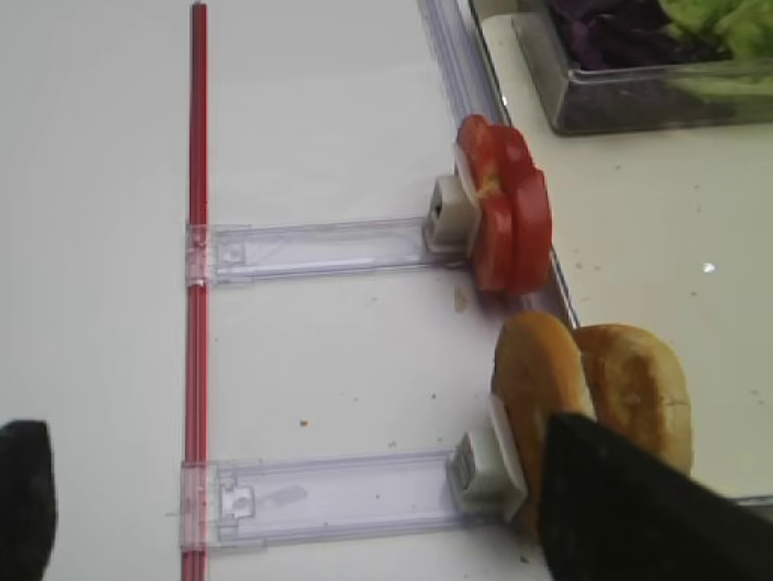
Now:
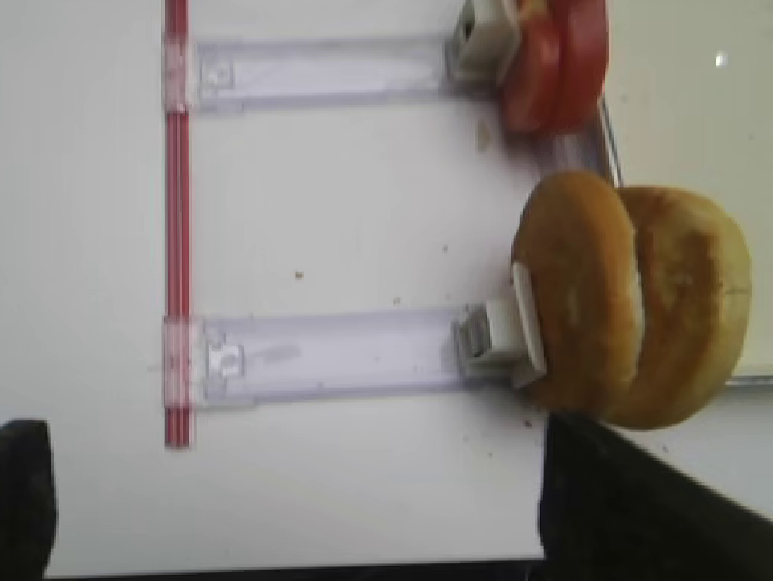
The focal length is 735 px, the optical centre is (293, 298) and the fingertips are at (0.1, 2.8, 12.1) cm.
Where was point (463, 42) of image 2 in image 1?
[436, 221]
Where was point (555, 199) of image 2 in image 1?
[515, 335]
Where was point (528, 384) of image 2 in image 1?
[516, 512]
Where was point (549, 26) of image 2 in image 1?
[502, 201]
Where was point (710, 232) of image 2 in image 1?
[648, 355]
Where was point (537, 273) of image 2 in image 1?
[510, 403]
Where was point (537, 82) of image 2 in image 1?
[495, 246]
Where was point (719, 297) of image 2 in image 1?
[662, 409]
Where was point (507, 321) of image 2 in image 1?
[488, 448]
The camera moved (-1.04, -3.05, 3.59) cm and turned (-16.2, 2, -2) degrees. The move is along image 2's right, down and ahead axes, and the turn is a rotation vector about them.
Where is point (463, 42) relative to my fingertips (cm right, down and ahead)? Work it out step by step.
Match in image 1: (436, 221)
Lens distortion: small
Corrected for the turn = (436, 221) rotated by (16.2, -2, 2) degrees = (425, 5)
Disparity in x = 425 - 463 = -38 px
Pixels from centre = 425 - 293 = 132 px
Depth = (focal length * move right - pixels from centre * move ahead) / disparity = (735 * (-1.04) - 132 * 3.59) / (-38) = (-764.4 - 473.88) / (-38) = -1238.28 / (-38) = 32.6 cm
Right of the camera: about 7.5 cm
Down from the camera: about -11.2 cm
From the fingertips = (right, down, depth) - fingertips = (7.5, -11.2, 32.6) - (0.1, 2.8, 12.1) = (7.4, -14.0, 20.5) cm
Between the fingers? no
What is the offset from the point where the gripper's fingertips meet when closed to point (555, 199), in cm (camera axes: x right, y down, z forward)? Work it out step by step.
Match in image 1: (515, 335)
Lens distortion: small
Corrected for the turn = (515, 335) rotated by (16.2, -2, 2) degrees = (494, 132)
Disparity in y = 132 - 199 = -67 px
Pixels from centre = 132 - 298 = -166 px
Depth = (focal length * move down - pixels from centre * move ahead) / disparity = (735 * (-3.05) - (-166) * 3.59) / (-67) = (-2241.75 - (-595.94)) / (-67) = -1645.81 / (-67) = 24.6 cm
Right of the camera = (x - centre x) * depth / focal length = (555 - 293) * 24.6 / 735 = 8.8 cm
Down from the camera = (y - centre y) * depth / focal length = (199 - 298) * 24.6 / 735 = -3.3 cm
From the fingertips = (right, down, depth) - fingertips = (8.8, -3.3, 24.6) - (0.1, 2.8, 12.1) = (8.7, -6.1, 12.5) cm
Between the fingers? no
